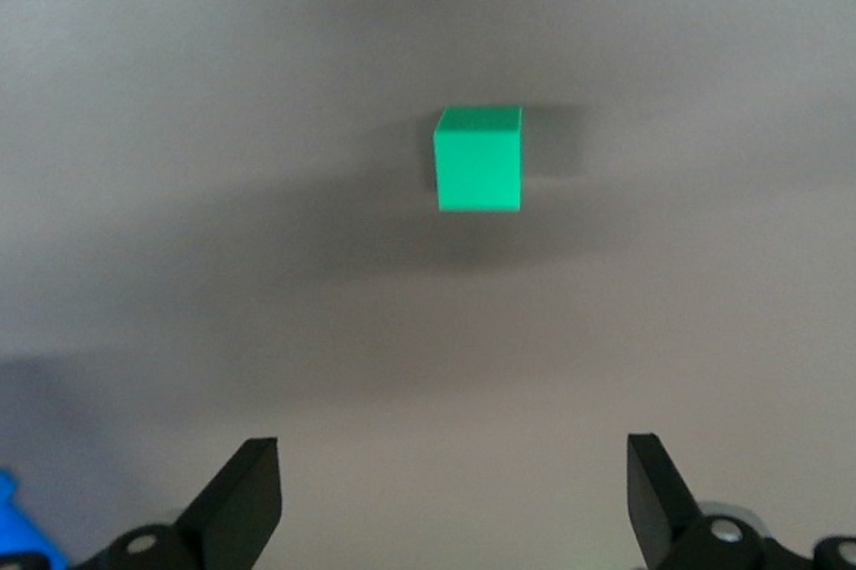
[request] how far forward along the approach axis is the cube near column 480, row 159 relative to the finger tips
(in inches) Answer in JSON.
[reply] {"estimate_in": 3.8}
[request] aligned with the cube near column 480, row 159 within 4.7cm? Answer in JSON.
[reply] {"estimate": false}
